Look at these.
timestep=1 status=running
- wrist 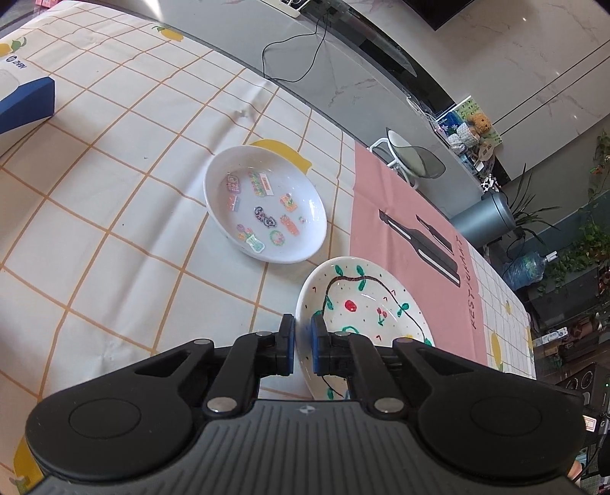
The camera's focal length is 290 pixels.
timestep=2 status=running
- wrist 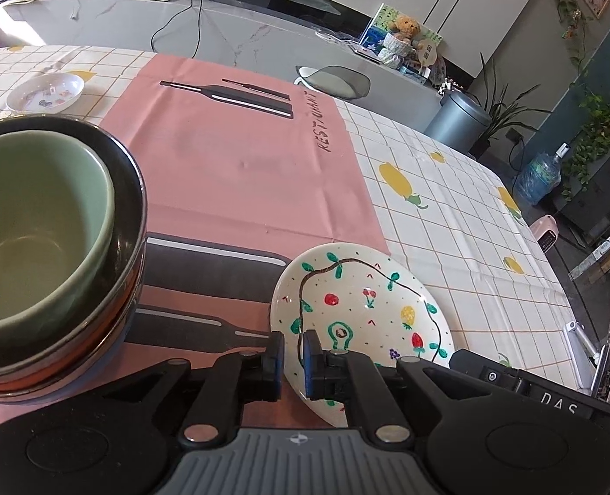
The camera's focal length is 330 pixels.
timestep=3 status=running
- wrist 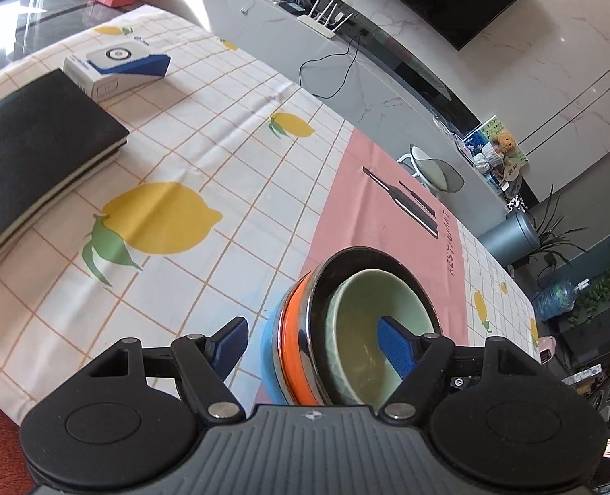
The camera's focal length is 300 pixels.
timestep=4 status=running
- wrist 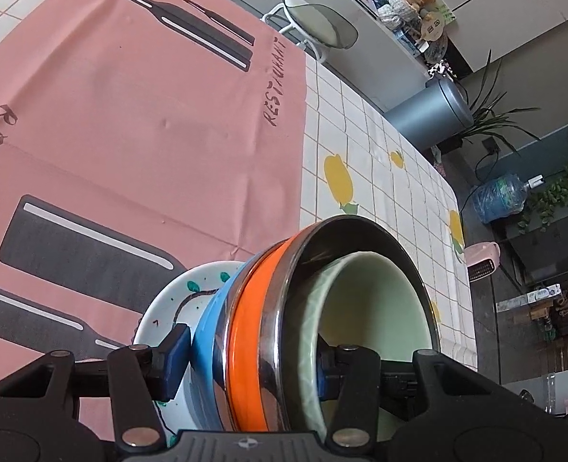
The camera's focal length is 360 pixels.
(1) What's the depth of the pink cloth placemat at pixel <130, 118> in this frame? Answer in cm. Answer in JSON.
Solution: {"value_cm": 22.8}
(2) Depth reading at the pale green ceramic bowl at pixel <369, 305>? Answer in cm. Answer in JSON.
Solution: {"value_cm": 16.6}
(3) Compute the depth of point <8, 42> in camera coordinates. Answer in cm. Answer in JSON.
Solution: {"value_cm": 17.4}
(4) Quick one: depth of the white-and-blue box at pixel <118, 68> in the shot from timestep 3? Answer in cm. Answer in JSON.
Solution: {"value_cm": 22.5}
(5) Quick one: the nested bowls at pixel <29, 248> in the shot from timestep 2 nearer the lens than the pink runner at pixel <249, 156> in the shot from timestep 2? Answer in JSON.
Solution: {"value": true}
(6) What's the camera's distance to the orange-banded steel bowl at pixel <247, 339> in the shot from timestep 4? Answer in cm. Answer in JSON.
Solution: {"value_cm": 10.2}
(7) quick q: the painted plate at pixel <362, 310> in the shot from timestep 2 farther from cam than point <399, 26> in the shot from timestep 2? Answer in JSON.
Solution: {"value": false}
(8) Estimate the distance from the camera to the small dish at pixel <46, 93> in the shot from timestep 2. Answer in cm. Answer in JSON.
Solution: {"value_cm": 24.6}
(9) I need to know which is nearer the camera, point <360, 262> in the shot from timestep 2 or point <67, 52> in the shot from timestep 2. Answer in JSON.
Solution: {"value": "point <360, 262> in the shot from timestep 2"}
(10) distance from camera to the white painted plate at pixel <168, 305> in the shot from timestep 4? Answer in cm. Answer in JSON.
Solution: {"value_cm": 18.4}
